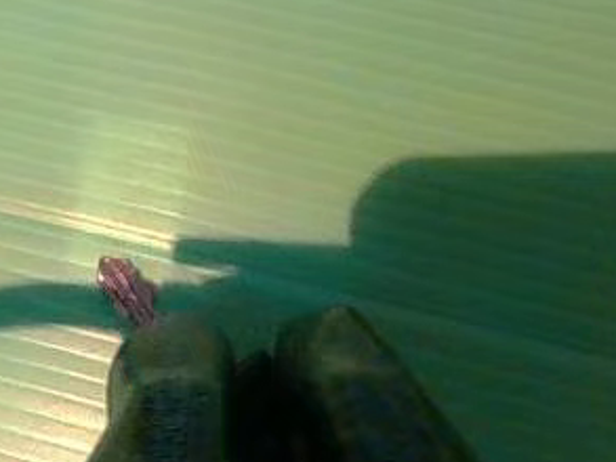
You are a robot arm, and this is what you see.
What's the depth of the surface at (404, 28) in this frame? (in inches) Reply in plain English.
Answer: The range from the camera to the surface at (404, 28) is 4.8 in.
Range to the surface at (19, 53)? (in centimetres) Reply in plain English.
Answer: Along the camera's viewing axis, the surface at (19, 53) is 12.0 cm out.
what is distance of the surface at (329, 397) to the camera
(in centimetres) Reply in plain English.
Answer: The surface at (329, 397) sits 7.6 cm from the camera.
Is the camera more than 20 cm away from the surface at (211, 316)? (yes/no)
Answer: no
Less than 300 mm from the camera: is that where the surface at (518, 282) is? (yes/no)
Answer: yes
